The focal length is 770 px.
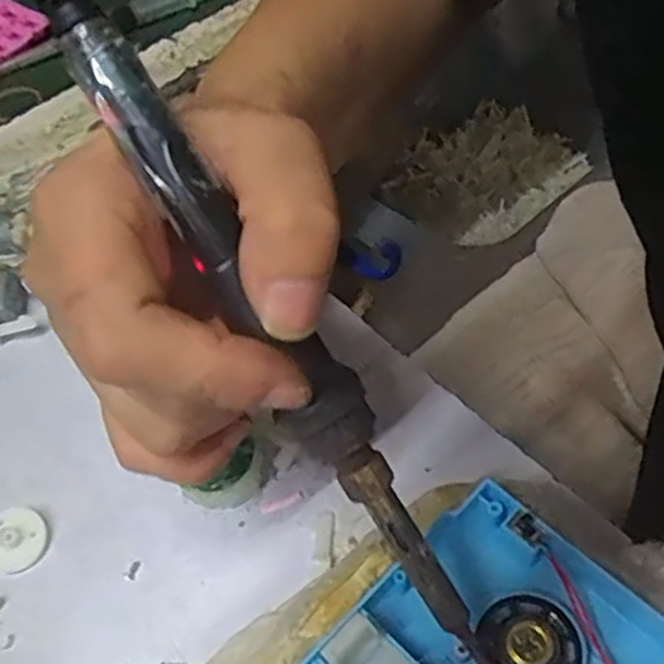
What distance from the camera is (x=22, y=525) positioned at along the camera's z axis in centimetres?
27.8

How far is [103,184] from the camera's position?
176 millimetres

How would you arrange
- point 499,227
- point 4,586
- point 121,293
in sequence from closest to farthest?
point 121,293, point 4,586, point 499,227

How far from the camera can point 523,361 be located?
37.7 centimetres

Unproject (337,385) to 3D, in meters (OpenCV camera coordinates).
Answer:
(0.001, 0.013, 0.182)

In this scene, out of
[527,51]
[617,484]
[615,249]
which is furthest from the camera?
[527,51]

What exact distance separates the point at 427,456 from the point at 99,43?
18.0 centimetres

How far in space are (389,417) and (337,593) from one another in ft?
0.304

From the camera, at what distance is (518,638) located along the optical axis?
0.664 ft

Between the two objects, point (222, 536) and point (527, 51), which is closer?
point (222, 536)

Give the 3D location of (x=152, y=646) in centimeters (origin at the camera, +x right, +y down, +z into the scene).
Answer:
(-5.9, 10.5, 25.3)

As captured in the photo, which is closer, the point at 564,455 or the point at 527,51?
the point at 564,455

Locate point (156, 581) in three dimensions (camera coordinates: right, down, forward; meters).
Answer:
(-0.061, 0.087, 0.266)

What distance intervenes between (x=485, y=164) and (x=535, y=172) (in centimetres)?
7.1

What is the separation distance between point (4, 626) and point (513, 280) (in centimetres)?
31.3

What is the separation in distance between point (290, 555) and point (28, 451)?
0.379 feet

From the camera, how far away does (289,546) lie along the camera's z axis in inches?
10.55

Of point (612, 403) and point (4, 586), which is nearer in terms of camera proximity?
point (4, 586)

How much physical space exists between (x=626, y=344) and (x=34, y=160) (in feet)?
0.990

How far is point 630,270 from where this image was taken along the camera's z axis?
36.4cm

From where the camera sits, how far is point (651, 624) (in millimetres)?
205

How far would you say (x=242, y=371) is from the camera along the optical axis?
0.544 ft

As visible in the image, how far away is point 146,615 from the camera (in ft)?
0.851
